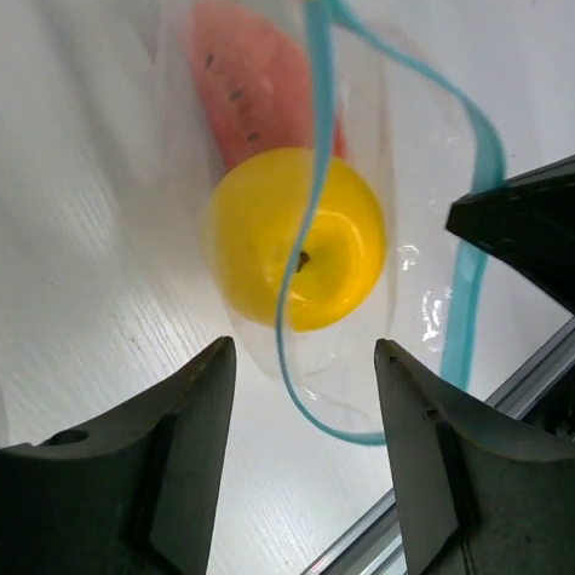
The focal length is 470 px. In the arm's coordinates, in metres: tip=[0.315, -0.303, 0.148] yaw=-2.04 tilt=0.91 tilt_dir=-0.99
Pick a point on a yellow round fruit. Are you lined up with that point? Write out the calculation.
Yellow round fruit: at (257, 206)
Spot straight below the gripper: (181, 299)
Error right in the image: about 0.003 m
Error up in the image: about 0.047 m
Image right, in the arm's axes = (cos(yaw), sin(yaw)) = (cos(-2.04), sin(-2.04)) = (-0.452, -0.892)
Image up, in the arm's axes = (-sin(yaw), cos(yaw)) = (0.892, -0.452)
Move = error right * image right + error up * image up = 0.003 * (-0.452, -0.892) + 0.047 * (0.892, -0.452) = (0.041, -0.024) m
New position = tip + move = (0.315, -0.303) + (0.041, -0.024) = (0.356, -0.327) m
Length of the move = sqrt(0.041^2 + (-0.024)^2) = 0.048 m
Lined up (within 0.02 m)? 0.048 >= 0.02, so no
